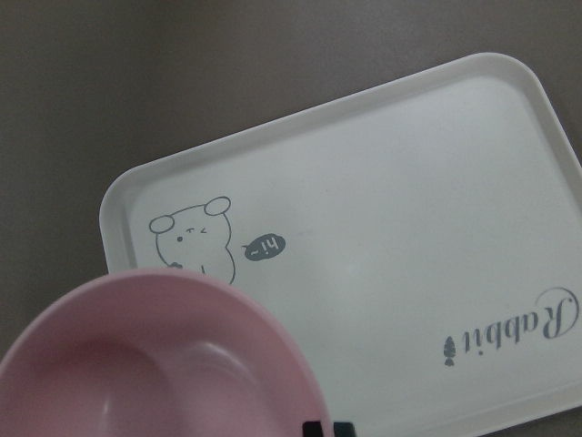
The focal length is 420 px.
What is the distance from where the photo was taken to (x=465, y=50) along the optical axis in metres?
0.293

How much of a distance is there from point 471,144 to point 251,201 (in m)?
0.151

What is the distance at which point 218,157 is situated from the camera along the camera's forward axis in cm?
29.7

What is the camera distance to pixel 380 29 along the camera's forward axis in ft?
0.995

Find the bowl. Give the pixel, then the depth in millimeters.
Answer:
(155, 364), 203 millimeters

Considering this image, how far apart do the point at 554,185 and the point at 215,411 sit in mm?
241

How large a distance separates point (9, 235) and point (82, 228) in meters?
0.057

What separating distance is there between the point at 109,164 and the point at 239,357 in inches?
7.22

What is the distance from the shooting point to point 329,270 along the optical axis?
273 millimetres

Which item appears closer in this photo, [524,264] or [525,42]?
[524,264]

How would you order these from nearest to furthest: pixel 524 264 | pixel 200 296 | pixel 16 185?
1. pixel 200 296
2. pixel 524 264
3. pixel 16 185

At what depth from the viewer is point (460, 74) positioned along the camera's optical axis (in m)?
0.287

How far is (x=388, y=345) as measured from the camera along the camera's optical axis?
26.0 cm

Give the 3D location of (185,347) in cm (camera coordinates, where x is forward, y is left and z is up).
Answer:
(20.4, 5.1, -6.3)

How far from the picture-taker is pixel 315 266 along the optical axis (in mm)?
275

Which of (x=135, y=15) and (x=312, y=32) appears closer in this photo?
(x=312, y=32)

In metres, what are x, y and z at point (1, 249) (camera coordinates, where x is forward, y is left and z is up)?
(0.306, 0.212, -0.024)

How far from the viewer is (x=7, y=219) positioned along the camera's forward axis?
1.017 feet
